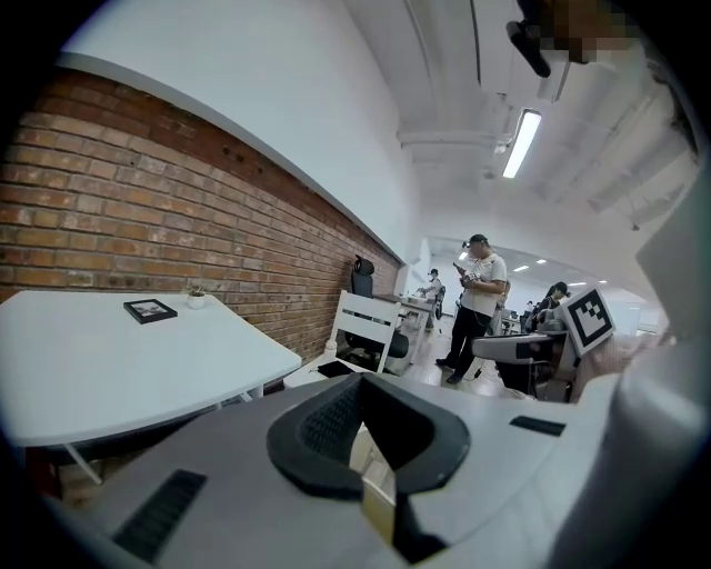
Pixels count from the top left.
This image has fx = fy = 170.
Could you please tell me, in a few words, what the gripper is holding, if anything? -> Nothing; it's empty
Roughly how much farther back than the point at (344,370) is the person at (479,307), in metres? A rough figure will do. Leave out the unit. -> 0.7
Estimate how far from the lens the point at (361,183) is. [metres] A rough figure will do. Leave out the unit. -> 1.2
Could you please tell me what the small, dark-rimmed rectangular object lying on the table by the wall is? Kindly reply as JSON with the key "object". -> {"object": "picture frame"}
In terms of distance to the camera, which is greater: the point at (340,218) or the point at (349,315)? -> point at (340,218)
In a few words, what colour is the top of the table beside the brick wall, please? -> White
